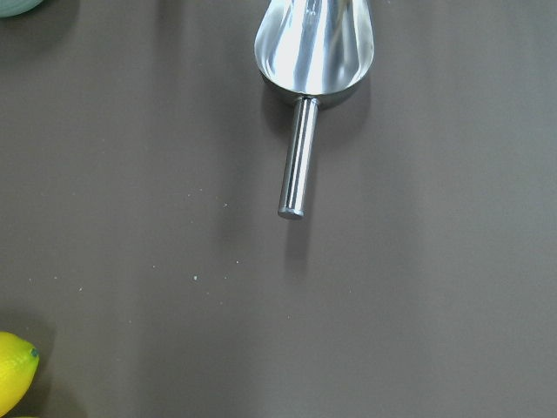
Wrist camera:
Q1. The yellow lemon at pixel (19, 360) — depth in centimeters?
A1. 29.4 cm

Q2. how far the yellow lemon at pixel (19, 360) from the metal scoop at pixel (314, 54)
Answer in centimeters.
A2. 32.9 cm

